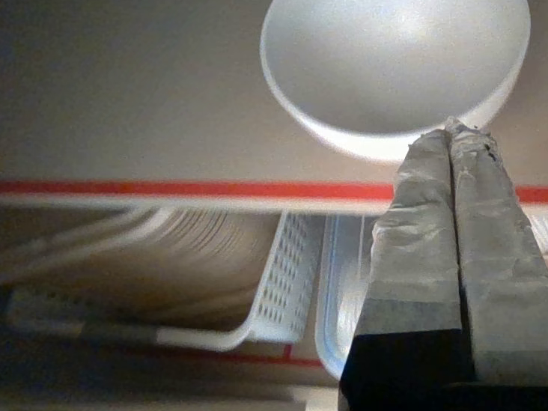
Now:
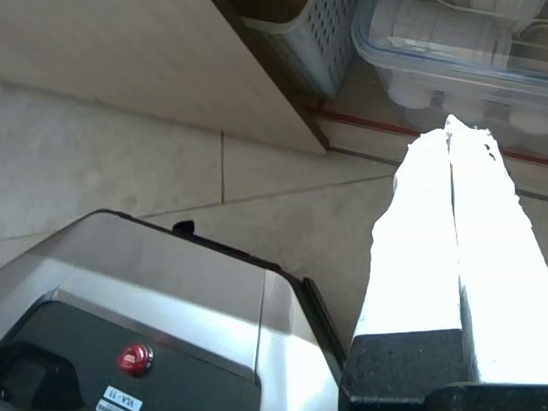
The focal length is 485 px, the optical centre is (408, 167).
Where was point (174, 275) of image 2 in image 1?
out of view
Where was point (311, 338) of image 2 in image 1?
out of view
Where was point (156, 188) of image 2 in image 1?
out of view
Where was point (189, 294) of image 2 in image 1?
out of view
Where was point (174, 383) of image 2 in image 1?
out of view
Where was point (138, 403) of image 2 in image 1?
out of view
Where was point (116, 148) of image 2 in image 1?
out of view
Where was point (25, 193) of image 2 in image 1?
out of view
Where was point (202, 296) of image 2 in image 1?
out of view
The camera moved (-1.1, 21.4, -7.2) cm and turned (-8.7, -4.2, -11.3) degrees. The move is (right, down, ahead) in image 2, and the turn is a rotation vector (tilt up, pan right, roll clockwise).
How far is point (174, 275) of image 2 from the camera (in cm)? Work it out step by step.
In image 1: out of view, so can't triangulate
Depth ≈ 49.5 cm
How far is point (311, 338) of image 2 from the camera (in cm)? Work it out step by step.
In image 1: out of view, so can't triangulate
Depth ≈ 46.0 cm
